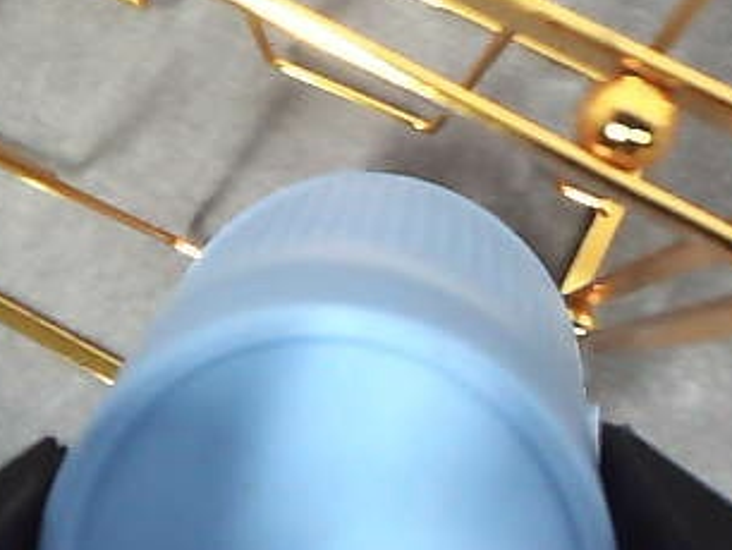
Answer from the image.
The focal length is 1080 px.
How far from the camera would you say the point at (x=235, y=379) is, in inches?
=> About 4 in
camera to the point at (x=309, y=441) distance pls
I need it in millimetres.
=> About 109 mm
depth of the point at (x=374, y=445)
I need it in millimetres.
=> About 109 mm
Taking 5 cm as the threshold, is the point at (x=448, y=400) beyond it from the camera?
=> Yes
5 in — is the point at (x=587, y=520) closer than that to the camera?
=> Yes
